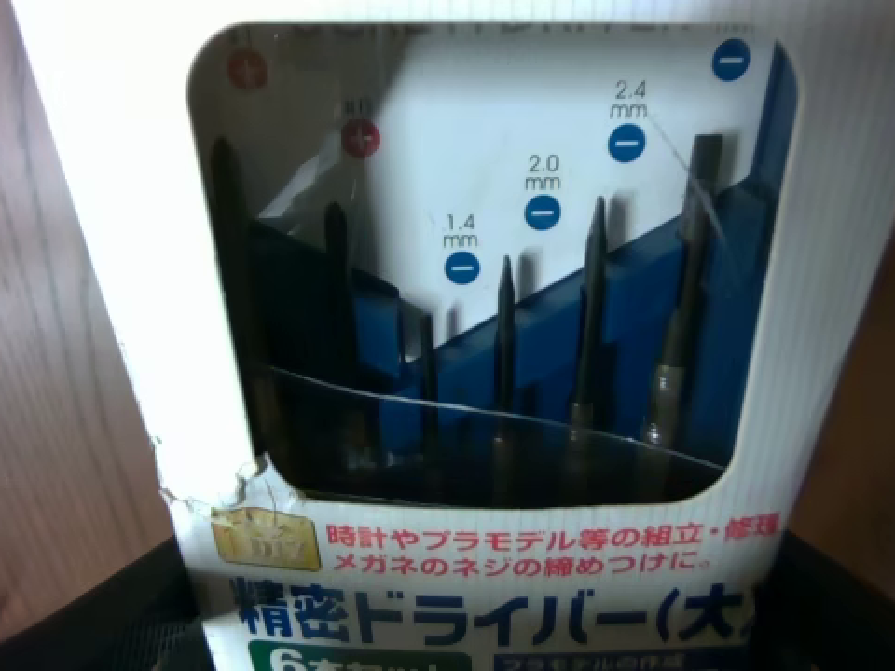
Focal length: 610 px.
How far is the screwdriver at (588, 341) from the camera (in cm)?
7.3
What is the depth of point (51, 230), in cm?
28.5
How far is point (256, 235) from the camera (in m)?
0.07
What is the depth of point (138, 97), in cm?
5.2
